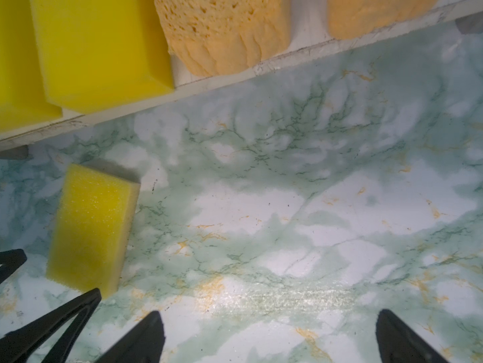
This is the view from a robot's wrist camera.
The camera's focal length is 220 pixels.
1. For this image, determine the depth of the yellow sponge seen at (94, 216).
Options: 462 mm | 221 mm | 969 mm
221 mm
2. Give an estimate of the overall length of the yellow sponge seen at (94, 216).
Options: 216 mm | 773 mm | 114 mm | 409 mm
114 mm
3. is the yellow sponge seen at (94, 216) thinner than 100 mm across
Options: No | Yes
Yes
